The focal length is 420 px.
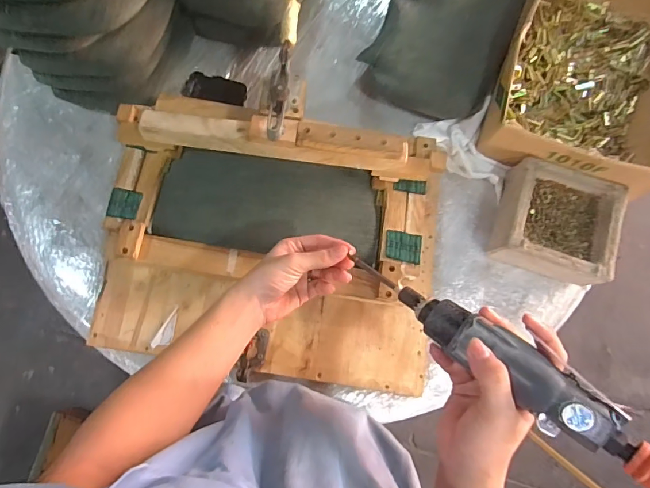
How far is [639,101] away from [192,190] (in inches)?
32.20

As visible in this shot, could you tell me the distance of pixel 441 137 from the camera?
0.782 metres

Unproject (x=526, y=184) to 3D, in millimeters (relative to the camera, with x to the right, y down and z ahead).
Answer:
(323, -96, 716)

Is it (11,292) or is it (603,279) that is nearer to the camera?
(603,279)

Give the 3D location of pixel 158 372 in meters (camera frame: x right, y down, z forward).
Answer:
(-0.164, 0.127, 0.405)

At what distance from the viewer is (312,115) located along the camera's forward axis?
0.759 metres

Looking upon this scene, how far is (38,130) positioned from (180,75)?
275mm

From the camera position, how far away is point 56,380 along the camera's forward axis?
1355 mm

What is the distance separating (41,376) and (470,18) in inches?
62.76

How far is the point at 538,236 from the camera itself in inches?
29.71

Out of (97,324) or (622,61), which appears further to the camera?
(622,61)

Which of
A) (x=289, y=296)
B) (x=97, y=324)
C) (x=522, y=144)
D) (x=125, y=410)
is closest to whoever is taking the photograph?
(x=125, y=410)

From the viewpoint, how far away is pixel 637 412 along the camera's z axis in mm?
1575

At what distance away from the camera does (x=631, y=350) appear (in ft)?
5.154

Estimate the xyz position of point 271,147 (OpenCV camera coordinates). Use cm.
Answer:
(-8.2, -14.6, 63.7)

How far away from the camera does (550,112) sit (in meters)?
0.821

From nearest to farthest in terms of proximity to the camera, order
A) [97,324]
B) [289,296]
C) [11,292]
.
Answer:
[289,296]
[97,324]
[11,292]

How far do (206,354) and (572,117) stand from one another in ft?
2.534

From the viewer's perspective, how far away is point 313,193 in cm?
66.7

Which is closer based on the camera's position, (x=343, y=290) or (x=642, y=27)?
(x=343, y=290)

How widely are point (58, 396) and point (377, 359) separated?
1206 millimetres

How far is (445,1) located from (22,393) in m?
1.638

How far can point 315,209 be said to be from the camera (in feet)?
2.185
